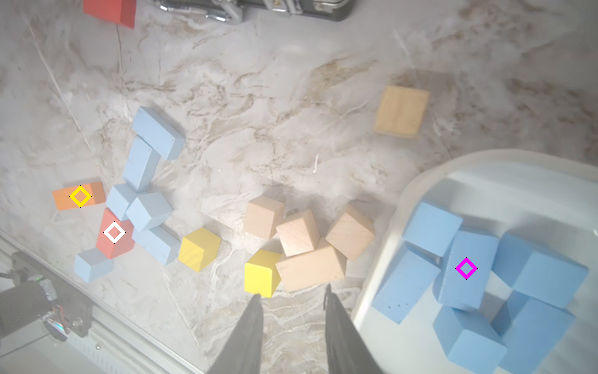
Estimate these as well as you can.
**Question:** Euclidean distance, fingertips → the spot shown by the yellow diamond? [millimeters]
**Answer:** approximately 364 mm

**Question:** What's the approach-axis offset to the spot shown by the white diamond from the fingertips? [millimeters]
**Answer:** approximately 145 mm

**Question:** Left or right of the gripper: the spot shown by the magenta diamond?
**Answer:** right

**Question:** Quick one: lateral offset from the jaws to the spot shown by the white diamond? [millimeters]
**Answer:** 226 mm to the left

